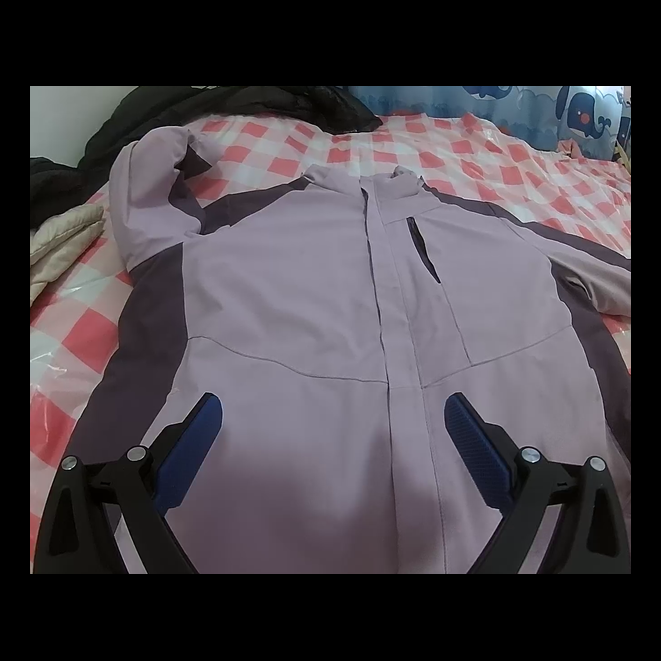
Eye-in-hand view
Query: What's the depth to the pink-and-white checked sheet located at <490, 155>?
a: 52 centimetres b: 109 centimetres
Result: a: 52 centimetres
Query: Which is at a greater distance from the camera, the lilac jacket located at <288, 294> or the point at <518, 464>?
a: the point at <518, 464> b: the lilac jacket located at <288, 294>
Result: b: the lilac jacket located at <288, 294>
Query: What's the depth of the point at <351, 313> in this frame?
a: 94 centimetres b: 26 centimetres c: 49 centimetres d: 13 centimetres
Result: b: 26 centimetres
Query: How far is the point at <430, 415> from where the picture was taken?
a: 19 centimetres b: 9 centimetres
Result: a: 19 centimetres
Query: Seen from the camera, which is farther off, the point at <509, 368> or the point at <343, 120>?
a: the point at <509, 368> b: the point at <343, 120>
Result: b: the point at <343, 120>
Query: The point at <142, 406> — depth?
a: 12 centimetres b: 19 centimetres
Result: b: 19 centimetres
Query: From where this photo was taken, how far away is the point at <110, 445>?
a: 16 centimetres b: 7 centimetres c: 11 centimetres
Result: a: 16 centimetres
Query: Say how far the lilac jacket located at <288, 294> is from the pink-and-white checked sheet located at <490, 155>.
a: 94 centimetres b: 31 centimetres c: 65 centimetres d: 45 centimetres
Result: c: 65 centimetres
